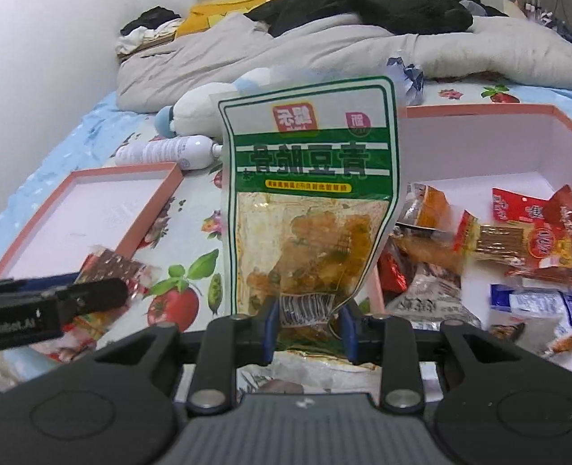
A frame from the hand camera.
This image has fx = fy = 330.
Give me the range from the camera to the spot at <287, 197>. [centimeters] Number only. 15.4
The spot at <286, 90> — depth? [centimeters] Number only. 13.5
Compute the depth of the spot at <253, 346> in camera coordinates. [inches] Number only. 3.5
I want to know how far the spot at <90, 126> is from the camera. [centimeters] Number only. 88.9
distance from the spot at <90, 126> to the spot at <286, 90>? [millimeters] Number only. 1016
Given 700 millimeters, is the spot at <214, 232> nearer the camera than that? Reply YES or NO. YES
